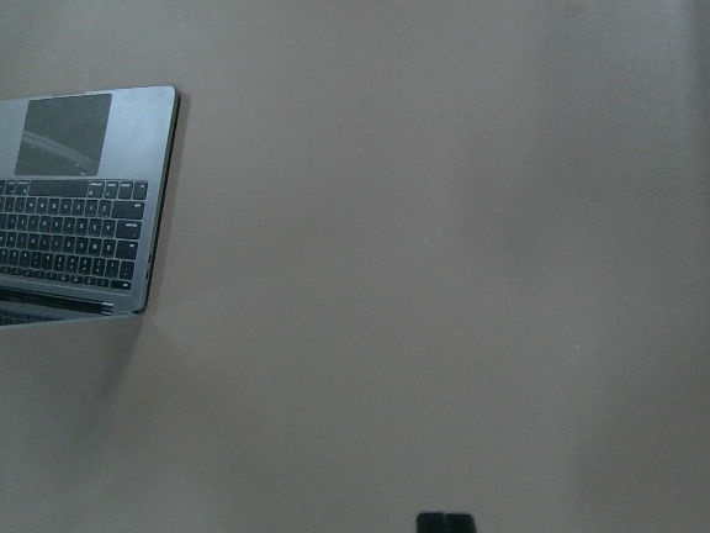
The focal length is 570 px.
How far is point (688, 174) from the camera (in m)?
0.341
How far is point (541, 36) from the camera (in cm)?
39.4
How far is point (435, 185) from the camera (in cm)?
41.0
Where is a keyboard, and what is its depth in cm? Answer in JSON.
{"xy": [69, 231], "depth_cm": 56.0}
